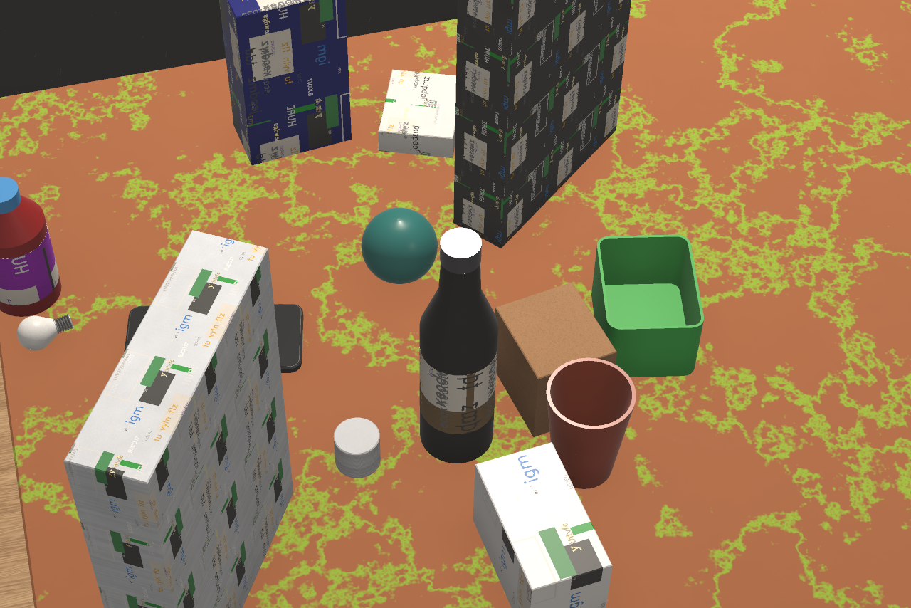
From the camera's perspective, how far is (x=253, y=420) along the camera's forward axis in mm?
1200

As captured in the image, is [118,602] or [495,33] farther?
[495,33]

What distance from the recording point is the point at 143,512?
1.043 m

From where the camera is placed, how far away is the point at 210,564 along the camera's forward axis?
1181 millimetres

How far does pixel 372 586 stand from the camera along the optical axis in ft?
4.282

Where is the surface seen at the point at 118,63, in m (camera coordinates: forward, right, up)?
(1.773, -0.350, 0.249)

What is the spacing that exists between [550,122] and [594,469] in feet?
1.072

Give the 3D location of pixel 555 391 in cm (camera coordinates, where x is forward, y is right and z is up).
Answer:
(133.1, 7.8, -6.8)

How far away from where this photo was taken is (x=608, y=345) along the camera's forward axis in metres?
1.361

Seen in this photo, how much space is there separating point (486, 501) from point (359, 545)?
0.115m

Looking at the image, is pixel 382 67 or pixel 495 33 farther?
pixel 382 67

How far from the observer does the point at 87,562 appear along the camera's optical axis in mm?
1315

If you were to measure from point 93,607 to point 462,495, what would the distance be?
0.977 feet

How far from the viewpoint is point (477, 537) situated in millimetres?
1335

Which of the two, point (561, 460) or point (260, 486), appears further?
point (561, 460)

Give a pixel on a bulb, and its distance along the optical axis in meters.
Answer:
(41, 330), 1.432 meters

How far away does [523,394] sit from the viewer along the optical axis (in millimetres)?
1387

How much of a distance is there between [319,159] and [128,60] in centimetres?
29.6
